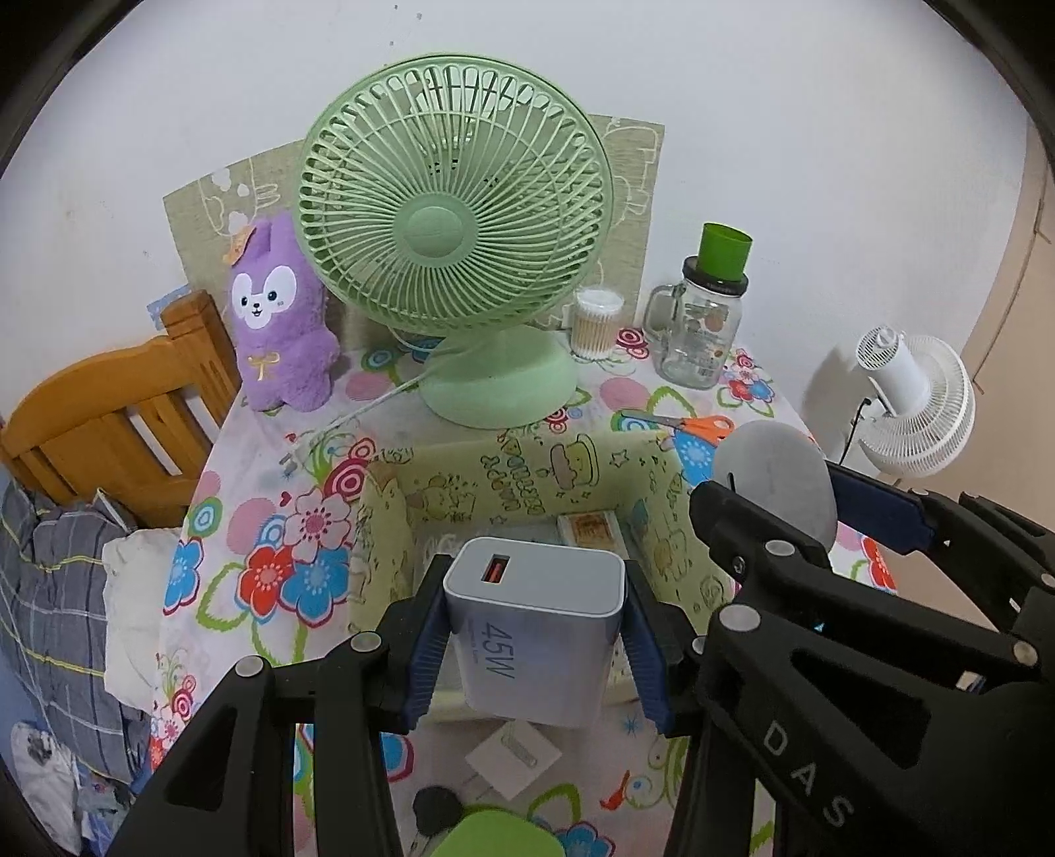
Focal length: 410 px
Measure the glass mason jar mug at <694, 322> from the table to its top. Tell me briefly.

The glass mason jar mug at <694, 322> stands 13.3 centimetres high.

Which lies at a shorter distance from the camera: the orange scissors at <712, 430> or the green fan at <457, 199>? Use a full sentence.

Of the orange scissors at <712, 430> and the green fan at <457, 199>, nearest the camera position is the green fan.

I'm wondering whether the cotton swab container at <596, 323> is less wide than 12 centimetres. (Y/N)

Y

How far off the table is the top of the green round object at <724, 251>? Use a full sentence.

The top of the green round object at <724, 251> is 18.9 centimetres above the table.

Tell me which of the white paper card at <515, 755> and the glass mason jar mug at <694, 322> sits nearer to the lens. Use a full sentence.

Comparing the white paper card at <515, 755> and the glass mason jar mug at <694, 322>, the smaller distance from the camera belongs to the white paper card.

